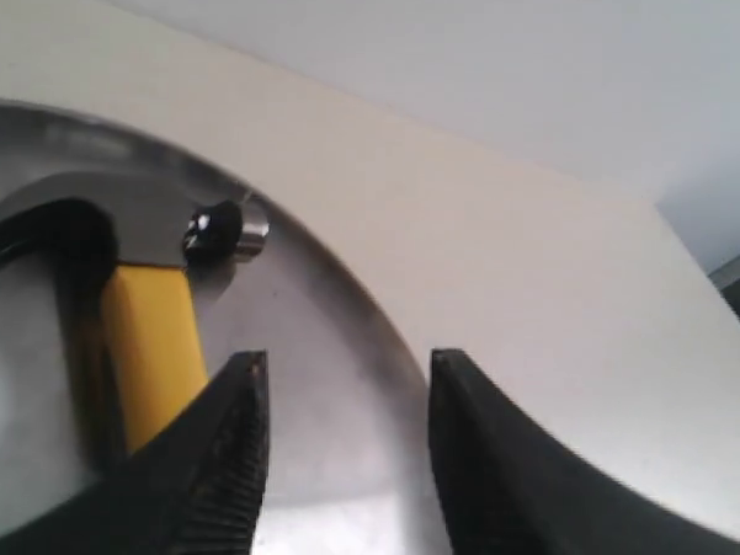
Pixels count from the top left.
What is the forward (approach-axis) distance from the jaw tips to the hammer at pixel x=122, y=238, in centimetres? 7.8
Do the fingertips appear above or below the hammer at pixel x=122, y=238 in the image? below
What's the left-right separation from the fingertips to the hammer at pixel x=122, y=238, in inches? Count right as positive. -2.8
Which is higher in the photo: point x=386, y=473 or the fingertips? the fingertips
